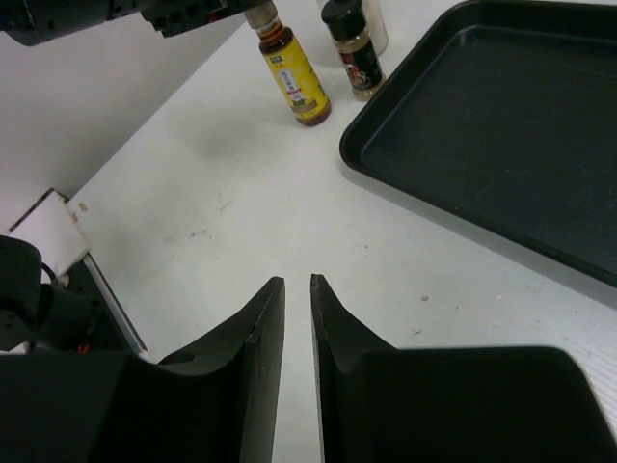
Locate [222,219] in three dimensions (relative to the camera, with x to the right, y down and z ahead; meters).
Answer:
(-0.100, -0.018, 0.433)

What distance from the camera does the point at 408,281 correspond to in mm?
310

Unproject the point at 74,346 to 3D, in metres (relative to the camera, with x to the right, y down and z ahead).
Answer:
(-0.256, 0.122, 0.408)

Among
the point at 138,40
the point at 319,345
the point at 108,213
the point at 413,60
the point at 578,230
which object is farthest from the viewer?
the point at 138,40

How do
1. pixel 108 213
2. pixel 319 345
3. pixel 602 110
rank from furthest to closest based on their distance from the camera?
pixel 108 213, pixel 602 110, pixel 319 345

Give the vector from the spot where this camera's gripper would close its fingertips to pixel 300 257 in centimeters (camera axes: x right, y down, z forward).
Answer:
(-0.5, 0.2, 21.6)

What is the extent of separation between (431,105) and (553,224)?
0.173 metres

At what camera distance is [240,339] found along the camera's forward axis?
0.085 metres

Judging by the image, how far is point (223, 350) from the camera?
77mm

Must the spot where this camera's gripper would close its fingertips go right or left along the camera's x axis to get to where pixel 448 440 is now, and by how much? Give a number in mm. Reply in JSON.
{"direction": "right", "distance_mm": 16}

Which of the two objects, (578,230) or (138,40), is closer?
(578,230)

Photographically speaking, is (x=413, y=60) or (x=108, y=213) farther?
(x=108, y=213)

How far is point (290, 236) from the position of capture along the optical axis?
381 mm

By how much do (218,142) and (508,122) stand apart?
34.6cm

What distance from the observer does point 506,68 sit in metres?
0.370

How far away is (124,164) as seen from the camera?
58.0cm

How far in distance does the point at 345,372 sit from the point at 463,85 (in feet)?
1.345

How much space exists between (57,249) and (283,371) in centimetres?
41.7

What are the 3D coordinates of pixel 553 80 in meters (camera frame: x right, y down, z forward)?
(0.222, -0.141, 0.342)

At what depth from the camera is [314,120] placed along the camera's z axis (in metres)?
0.435

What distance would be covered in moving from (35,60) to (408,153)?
542 mm

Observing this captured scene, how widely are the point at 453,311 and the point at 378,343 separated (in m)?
0.227

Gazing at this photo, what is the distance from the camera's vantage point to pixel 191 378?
0.137ft

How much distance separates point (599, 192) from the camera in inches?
11.02

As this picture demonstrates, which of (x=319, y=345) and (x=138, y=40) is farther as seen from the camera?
(x=138, y=40)

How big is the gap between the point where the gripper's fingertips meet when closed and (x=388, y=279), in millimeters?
184

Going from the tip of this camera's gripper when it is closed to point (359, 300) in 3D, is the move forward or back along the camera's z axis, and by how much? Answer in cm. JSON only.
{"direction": "forward", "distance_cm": 17.0}
